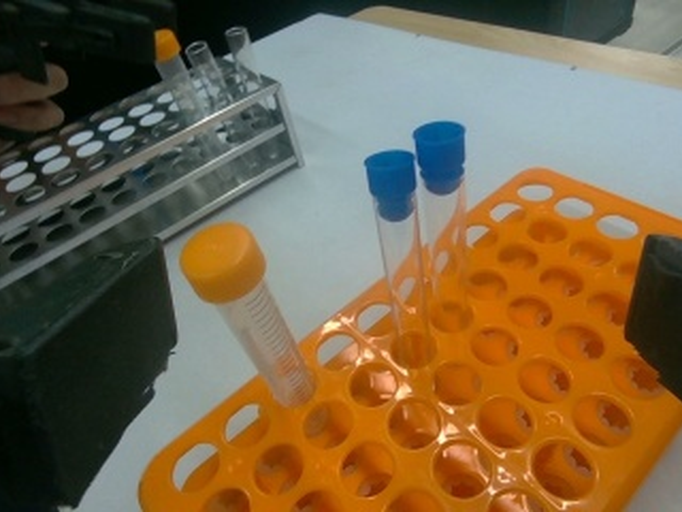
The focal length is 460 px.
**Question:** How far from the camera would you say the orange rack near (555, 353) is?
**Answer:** ~16.9 centimetres.

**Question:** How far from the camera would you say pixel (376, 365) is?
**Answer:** ~18.4 centimetres.

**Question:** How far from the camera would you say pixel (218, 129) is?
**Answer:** ~33.7 centimetres.

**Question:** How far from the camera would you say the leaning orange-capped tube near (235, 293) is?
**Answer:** ~12.4 centimetres.

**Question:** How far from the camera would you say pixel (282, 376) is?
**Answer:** ~16.3 centimetres.

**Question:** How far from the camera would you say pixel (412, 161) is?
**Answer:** ~14.4 centimetres.

